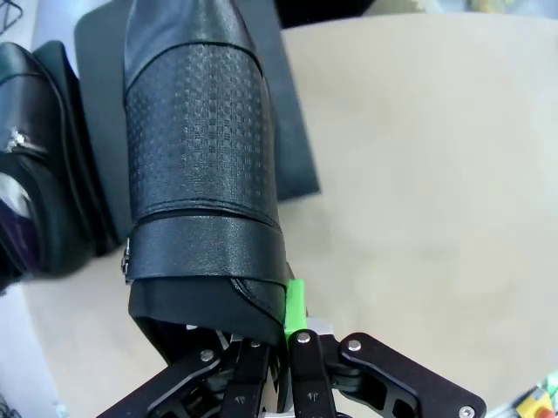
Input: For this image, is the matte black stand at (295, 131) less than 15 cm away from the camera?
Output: no
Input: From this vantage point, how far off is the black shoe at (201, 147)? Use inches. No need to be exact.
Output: That's 4 in.
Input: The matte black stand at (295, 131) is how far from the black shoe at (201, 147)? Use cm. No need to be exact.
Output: Roughly 18 cm.
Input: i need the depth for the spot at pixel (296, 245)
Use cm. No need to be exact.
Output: Roughly 36 cm from the viewpoint.
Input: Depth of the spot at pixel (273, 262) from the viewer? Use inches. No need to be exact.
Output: It's roughly 5 in from the lens.
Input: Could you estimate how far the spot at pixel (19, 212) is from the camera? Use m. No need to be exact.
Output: I'd say 0.24 m.
